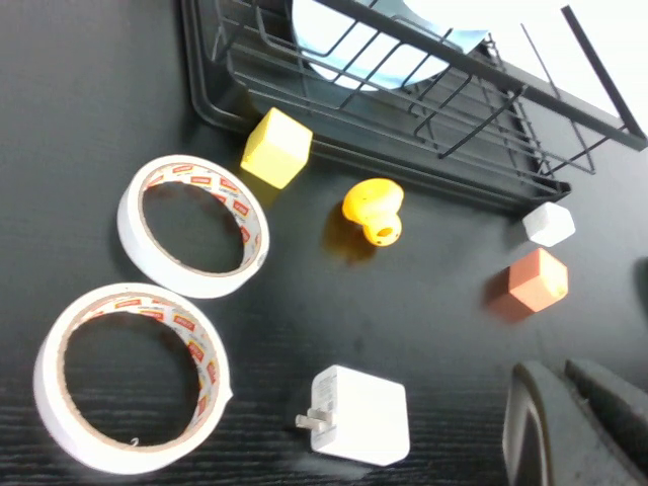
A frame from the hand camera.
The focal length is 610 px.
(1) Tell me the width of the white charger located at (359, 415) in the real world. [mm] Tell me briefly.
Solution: Measured across, the white charger located at (359, 415) comes to 62mm.
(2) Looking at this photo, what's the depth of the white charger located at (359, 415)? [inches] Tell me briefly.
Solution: The white charger located at (359, 415) sits 14.3in from the camera.
